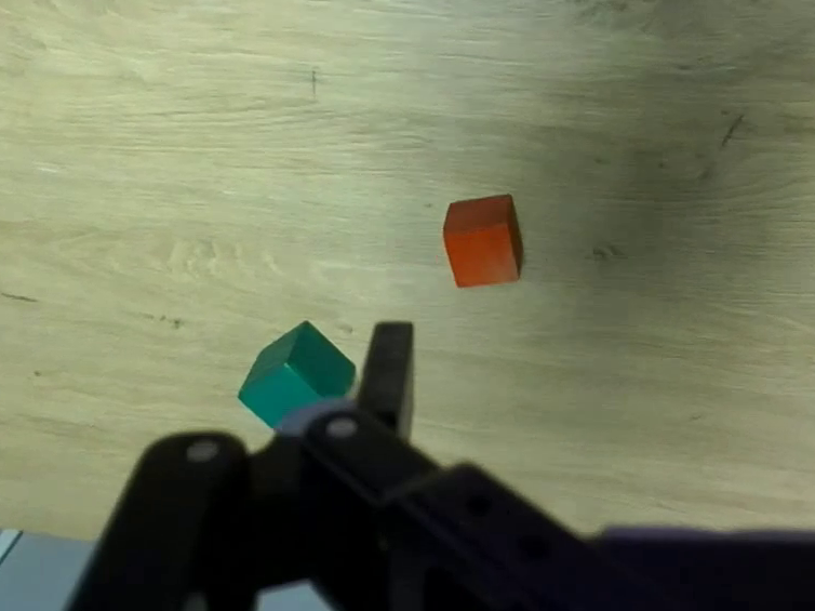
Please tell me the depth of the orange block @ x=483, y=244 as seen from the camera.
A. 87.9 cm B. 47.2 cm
B

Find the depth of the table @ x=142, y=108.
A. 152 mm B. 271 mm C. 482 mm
C

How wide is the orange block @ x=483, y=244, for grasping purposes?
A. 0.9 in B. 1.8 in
B

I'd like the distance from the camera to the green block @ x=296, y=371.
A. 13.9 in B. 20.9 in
B

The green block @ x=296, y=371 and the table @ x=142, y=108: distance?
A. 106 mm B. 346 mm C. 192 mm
C

